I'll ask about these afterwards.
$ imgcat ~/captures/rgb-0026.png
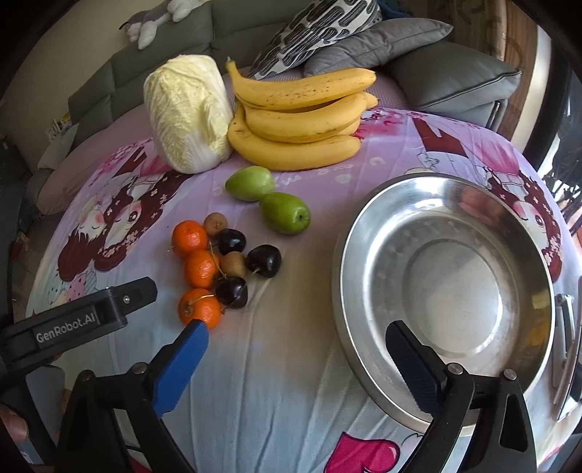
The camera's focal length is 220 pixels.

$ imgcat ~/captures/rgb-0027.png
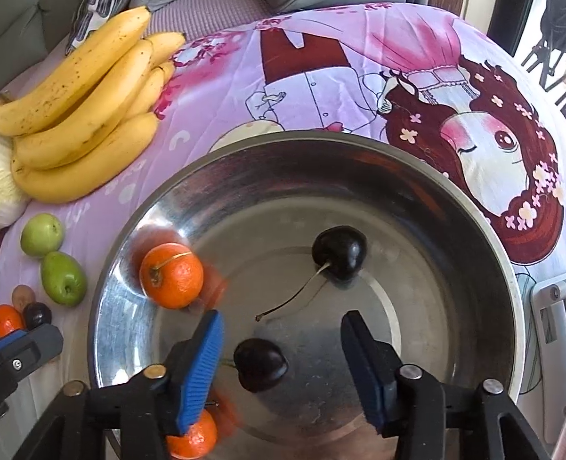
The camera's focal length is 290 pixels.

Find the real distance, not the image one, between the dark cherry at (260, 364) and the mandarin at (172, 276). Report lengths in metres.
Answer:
0.06
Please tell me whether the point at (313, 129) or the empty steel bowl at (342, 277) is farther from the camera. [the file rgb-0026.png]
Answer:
point at (313, 129)
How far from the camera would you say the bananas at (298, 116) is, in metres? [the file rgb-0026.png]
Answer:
0.22
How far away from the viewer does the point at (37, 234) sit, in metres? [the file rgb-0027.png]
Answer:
0.18
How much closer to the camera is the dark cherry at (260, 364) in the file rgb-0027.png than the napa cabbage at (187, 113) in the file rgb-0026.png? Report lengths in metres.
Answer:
0.06
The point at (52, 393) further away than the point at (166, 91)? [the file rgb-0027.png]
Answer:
No.
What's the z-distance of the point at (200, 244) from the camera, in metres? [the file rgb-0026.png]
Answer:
0.19
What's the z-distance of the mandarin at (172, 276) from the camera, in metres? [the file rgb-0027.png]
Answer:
0.14
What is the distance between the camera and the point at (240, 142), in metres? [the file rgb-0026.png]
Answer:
0.24
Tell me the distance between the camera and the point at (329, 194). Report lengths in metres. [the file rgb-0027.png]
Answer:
0.17
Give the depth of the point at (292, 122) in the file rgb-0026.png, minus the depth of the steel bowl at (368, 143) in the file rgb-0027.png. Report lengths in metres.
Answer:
0.07
